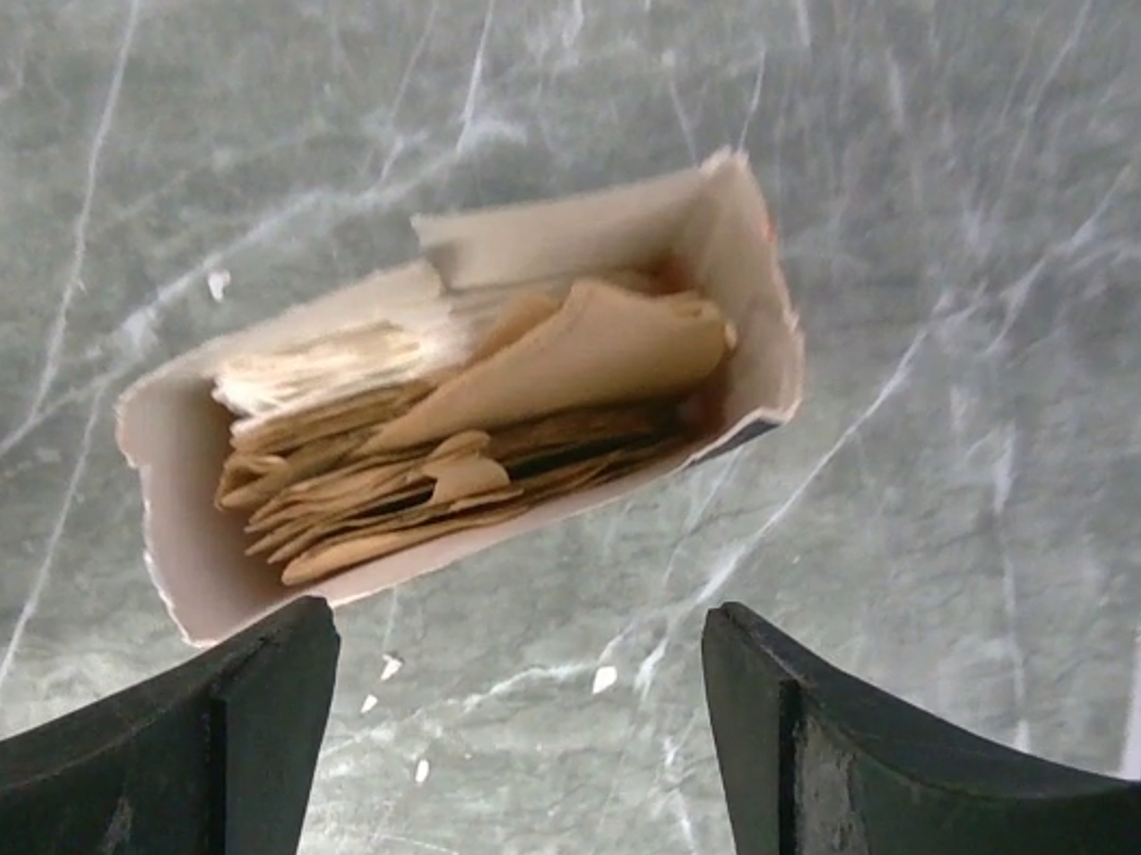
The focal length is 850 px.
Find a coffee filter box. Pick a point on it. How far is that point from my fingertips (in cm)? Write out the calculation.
Where the fingertips would meet: at (533, 609), depth ≈ 14.9 cm
Coffee filter box: at (696, 228), depth ≈ 18.1 cm
Ahead = object depth - fingertip depth = 18.1 - 14.9 = 3.2 cm
Right of the fingertips ≈ 3.4 cm
Down from the fingertips ≈ -7.7 cm
Straight-line distance = √(ahead² + right² + down²) = √(3.2² + 3.4² + (-7.7)²) = 9.0 cm
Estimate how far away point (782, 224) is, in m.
0.293
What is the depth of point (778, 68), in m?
0.287
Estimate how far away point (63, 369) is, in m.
0.298
